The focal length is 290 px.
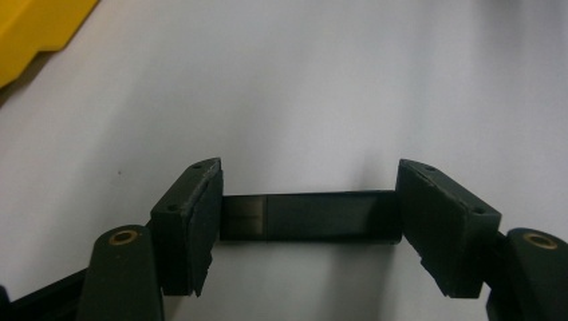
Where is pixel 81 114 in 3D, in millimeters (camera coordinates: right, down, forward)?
(-89, -20, 127)

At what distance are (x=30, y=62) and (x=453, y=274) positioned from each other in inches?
7.42

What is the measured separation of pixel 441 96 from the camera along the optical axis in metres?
0.13

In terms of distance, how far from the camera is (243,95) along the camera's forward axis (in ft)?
0.43

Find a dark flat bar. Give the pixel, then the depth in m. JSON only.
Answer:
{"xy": [308, 216], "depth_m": 0.085}

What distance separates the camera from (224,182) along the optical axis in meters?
0.11

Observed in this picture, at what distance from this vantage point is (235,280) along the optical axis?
0.329ft

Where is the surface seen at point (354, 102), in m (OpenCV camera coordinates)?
(0.032, -0.026, 0.130)

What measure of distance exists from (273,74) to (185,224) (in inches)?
3.62

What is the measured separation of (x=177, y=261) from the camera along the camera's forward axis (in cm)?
6.6

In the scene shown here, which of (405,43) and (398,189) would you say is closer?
(398,189)

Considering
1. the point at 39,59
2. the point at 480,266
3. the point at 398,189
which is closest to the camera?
the point at 480,266

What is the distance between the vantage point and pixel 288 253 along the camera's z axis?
0.341 feet

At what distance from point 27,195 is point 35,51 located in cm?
6.4

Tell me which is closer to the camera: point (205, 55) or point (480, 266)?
point (480, 266)

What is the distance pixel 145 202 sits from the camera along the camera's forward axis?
11.1cm

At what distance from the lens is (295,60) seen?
5.48 inches

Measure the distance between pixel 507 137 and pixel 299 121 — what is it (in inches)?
3.53
